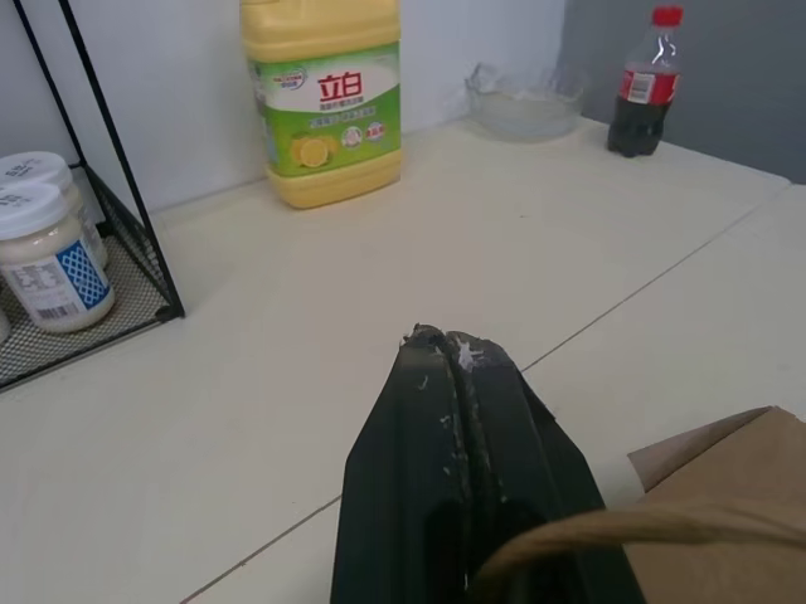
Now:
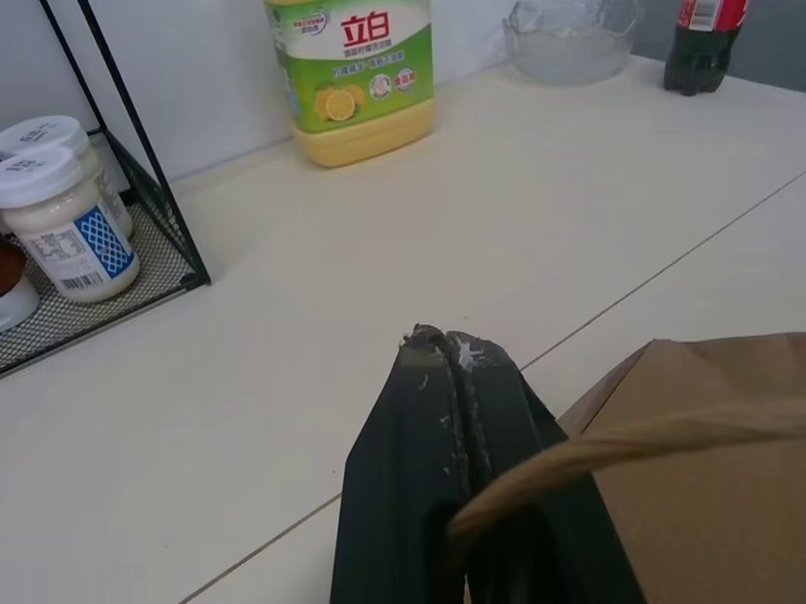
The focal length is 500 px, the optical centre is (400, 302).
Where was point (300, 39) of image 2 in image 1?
[279, 93]
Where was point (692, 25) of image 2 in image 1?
[630, 98]
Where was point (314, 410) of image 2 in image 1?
[284, 439]
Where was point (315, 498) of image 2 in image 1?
[284, 521]
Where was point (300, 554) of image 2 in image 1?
[270, 573]
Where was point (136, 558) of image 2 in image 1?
[109, 580]
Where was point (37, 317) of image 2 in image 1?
[8, 346]
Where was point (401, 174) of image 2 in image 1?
[369, 218]
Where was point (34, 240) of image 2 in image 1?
[15, 271]
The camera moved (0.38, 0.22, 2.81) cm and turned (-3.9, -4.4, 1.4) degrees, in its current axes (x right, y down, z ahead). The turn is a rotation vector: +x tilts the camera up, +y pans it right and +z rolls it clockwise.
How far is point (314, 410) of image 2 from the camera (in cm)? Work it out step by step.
Match in image 1: (284, 439)
Lens distortion: small
Without the rotation = (284, 439) rotated by (3.9, 4.4, -1.4) degrees = (328, 404)
Parallax in x = 328 - 314 = 14 px
Pixels from centre = 328 - 400 = -72 px
Depth = (focal length * move right - pixels from centre * move ahead) / parallax = (500 * 0.38 - (-72) * 2.81) / 14 = (190 - (-202.32)) / 14 = 392.32 / 14 = 28.0 cm
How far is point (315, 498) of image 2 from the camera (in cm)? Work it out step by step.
Match in image 1: (284, 521)
Lens distortion: small
Without the rotation = (284, 521) rotated by (3.9, 4.4, -1.4) degrees = (331, 481)
Parallax in y = 481 - 498 = -17 px
Pixels from centre = 481 - 302 = 179 px
Depth = (focal length * move down - pixels from centre * move ahead) / parallax = (500 * 0.22 - 179 * 2.81) / (-17) = (110 - 502.99) / (-17) = -392.99 / (-17) = 23.1 cm
